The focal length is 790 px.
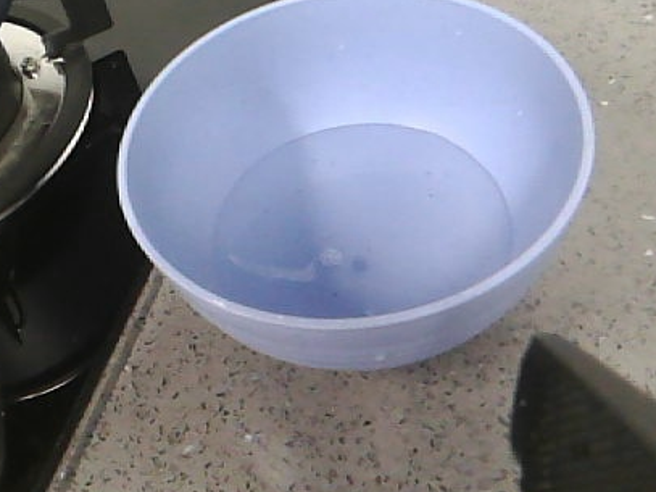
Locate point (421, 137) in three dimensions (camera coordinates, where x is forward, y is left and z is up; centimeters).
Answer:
(32.4, -3.8, 4.4)

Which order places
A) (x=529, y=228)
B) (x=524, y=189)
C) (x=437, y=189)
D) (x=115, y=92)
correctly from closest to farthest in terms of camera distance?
(x=529, y=228), (x=524, y=189), (x=437, y=189), (x=115, y=92)

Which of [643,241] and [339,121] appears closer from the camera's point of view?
[643,241]

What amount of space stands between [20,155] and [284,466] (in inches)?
7.42

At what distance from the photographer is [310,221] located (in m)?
0.309

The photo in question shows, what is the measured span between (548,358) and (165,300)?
219 mm

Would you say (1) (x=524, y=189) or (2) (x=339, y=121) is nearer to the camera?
(1) (x=524, y=189)

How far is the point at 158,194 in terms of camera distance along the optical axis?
0.878 feet

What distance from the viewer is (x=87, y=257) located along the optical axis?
32.0 centimetres

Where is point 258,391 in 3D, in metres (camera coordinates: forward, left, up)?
(0.280, 0.024, -0.051)

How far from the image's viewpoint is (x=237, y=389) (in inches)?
11.08

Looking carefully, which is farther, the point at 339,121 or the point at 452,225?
the point at 339,121

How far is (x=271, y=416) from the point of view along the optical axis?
0.898ft

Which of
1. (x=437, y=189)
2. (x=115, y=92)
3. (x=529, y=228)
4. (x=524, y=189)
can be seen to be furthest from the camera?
(x=115, y=92)

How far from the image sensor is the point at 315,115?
1.066 ft

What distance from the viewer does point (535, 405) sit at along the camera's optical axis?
114 millimetres

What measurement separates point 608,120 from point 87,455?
24.3 centimetres

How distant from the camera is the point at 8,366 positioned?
0.962 feet

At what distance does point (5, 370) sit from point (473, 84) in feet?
0.674

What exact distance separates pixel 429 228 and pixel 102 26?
0.674 feet

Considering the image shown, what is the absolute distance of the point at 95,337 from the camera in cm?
29.8

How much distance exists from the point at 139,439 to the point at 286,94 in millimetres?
143

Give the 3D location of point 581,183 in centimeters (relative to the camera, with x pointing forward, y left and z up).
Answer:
(22.6, -7.0, 1.8)
